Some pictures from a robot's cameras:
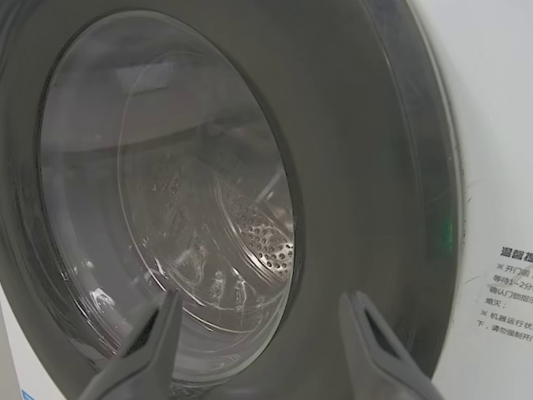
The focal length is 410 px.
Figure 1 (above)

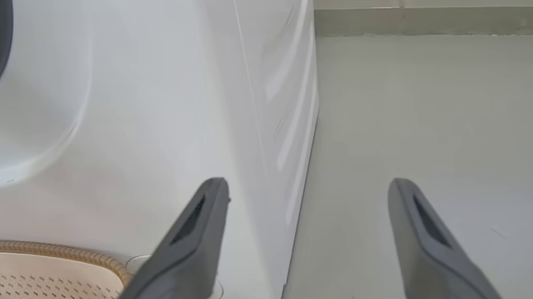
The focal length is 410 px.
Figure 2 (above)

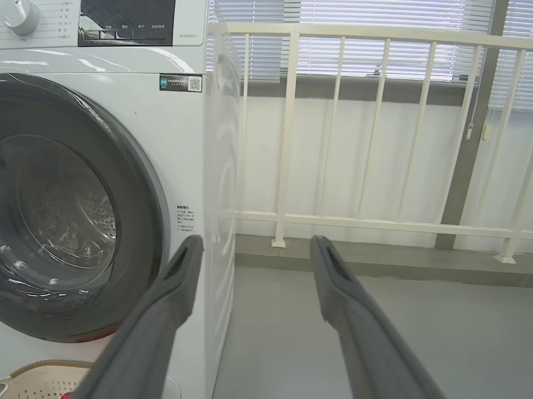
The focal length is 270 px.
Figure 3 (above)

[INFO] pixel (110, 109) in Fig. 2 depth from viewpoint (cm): 30.6
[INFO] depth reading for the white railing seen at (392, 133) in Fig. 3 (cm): 142.1
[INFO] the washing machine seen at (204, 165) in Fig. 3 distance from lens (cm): 45.3
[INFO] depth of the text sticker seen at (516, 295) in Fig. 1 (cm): 20.9
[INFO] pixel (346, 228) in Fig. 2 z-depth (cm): 59.1
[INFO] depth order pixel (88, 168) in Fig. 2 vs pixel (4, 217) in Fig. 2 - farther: pixel (4, 217) in Fig. 2
